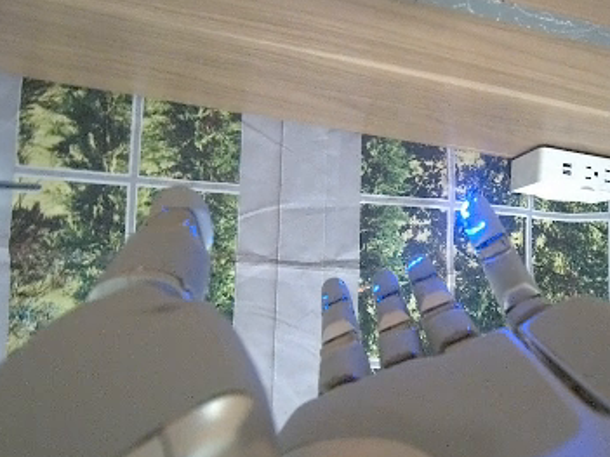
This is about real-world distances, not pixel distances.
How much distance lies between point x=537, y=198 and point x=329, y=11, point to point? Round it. 40 centimeters
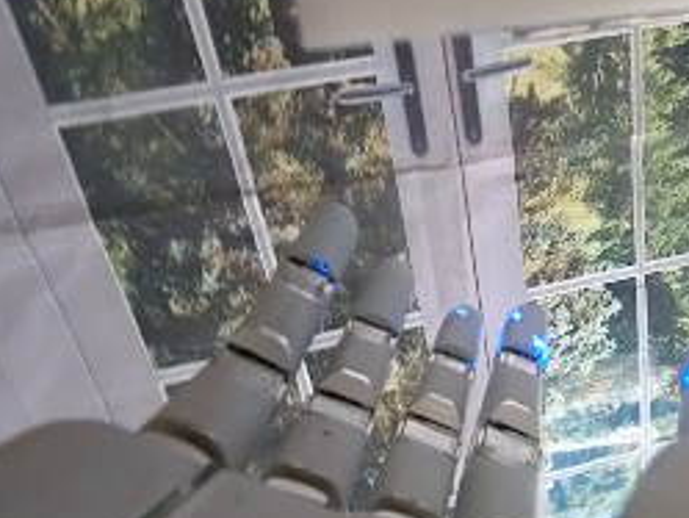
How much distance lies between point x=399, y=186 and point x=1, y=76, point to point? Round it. 28 centimeters
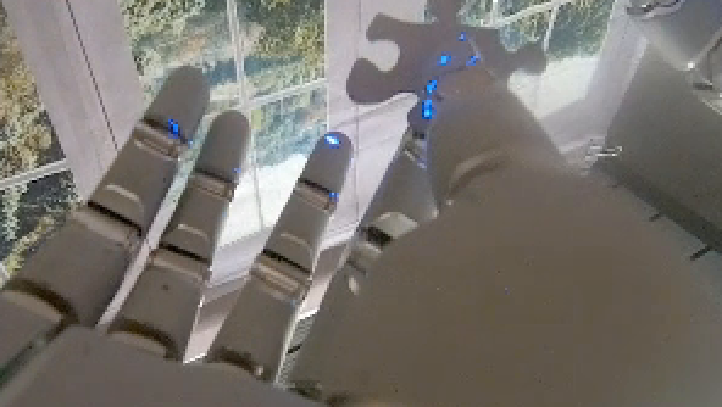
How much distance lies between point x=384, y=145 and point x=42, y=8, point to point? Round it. 49 centimeters
